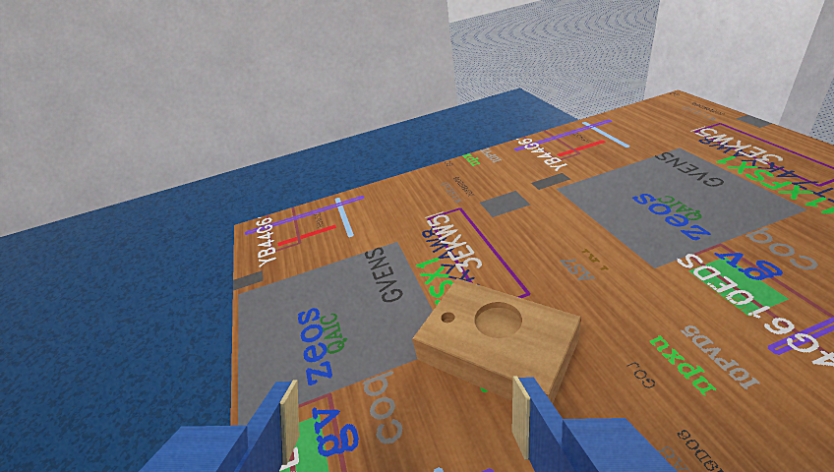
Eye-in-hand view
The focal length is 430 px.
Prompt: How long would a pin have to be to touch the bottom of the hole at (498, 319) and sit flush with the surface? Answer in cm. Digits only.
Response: 0.4

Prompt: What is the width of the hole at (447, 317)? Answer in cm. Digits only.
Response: 0.7

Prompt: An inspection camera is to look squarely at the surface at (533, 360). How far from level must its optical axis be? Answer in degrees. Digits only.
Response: 90

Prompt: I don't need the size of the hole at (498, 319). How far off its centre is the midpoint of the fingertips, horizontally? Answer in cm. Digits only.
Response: 7.0

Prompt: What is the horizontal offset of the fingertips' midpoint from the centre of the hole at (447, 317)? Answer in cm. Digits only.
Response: 6.5

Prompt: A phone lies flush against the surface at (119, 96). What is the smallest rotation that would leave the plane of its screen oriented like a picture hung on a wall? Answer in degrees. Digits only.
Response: 0

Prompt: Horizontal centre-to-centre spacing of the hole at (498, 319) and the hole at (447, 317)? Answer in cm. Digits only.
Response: 2.4

